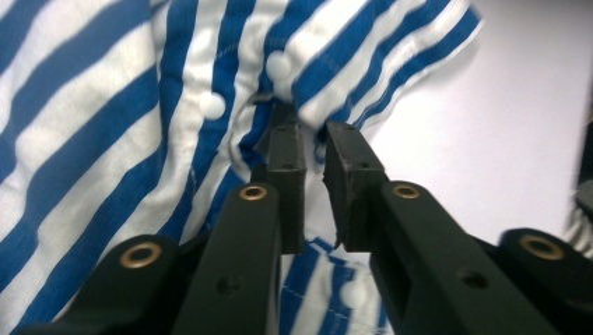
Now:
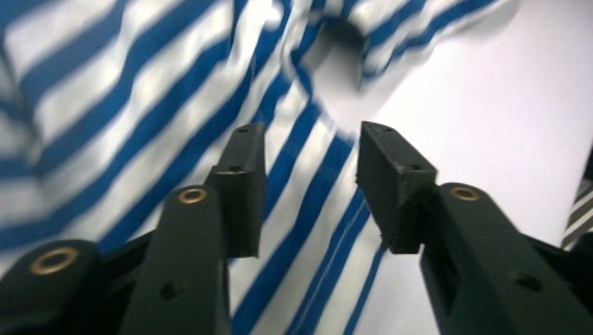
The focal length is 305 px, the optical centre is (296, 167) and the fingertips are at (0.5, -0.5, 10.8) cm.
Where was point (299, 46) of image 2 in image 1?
[250, 138]
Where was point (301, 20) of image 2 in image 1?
[249, 99]
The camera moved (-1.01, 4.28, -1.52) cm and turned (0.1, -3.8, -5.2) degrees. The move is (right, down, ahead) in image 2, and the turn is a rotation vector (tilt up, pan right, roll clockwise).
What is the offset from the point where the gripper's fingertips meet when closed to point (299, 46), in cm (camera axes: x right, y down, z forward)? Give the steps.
In image 1: (250, 138)
Lens distortion: small
Corrected for the turn = (250, 138) rotated by (-0.1, 3.8, 5.2) degrees = (273, 136)
Disparity in y = 136 − 46 = 90 px
Pixels from centre = 136 − 167 = -31 px
Depth = (focal length × move down − pixels from centre × move ahead) / disparity = (305 × 4.28 − (-31) × (-1.52)) / 90 = (1305.4 − 47.12) / 90 = 1258.28 / 90 = 14.0 cm
Right of the camera = (x − centre x) × depth / focal length = (299 − 296) × 14.0 / 305 = 0.1 cm
Down from the camera = (y − centre y) × depth / focal length = (46 − 167) × 14.0 / 305 = -5.6 cm
Offset = (right, down, depth) − fingertips = (0.1, -5.6, 14.0) − (0.5, -0.5, 10.8) = (-0.4, -5.1, 3.2) cm
Between the fingers? no
